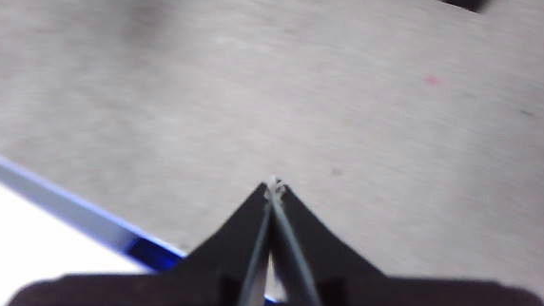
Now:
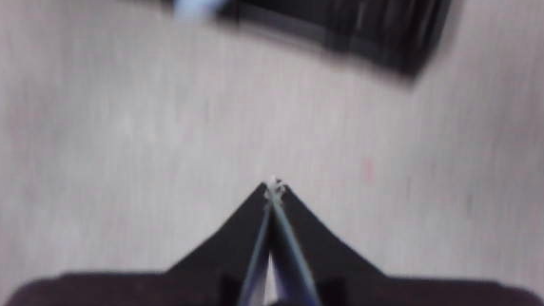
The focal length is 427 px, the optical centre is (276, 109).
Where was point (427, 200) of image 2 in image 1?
[485, 110]
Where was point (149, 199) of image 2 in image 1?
[236, 100]
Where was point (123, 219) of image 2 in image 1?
[214, 114]
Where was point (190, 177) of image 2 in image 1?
[271, 84]
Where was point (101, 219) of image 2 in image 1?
[196, 114]
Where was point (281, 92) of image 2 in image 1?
[354, 17]
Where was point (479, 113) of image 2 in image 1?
[539, 37]
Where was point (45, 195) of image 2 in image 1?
[152, 93]
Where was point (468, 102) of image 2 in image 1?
[528, 27]
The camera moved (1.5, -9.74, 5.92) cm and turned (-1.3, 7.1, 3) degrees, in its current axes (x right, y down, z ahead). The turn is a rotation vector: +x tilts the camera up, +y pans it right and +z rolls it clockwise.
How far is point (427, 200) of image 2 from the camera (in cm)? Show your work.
In image 1: (485, 110)
Lens distortion: small
Without the rotation = (485, 110) rotated by (1.3, -7.1, -3) degrees = (422, 91)
Parallax in y = 91 - 200 = -109 px
Pixels from centre = 91 - 109 = -18 px
Depth = (focal length * move down - pixels from centre * move ahead) / parallax = (427 * (-9.74) - (-18) * 5.92) / (-109) = (-4158.98 - (-106.56)) / (-109) = -4052.42 / (-109) = 37.2 cm
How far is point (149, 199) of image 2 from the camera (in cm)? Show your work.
In image 1: (236, 100)
Lens distortion: small
Without the rotation = (236, 100) rotated by (1.3, -7.1, -3) degrees = (181, 94)
Parallax in y = 94 - 199 = -105 px
Pixels from centre = 94 - 109 = -15 px
Depth = (focal length * move down - pixels from centre * move ahead) / parallax = (427 * (-9.74) - (-15) * 5.92) / (-105) = (-4158.98 - (-88.8)) / (-105) = -4070.18 / (-105) = 38.8 cm
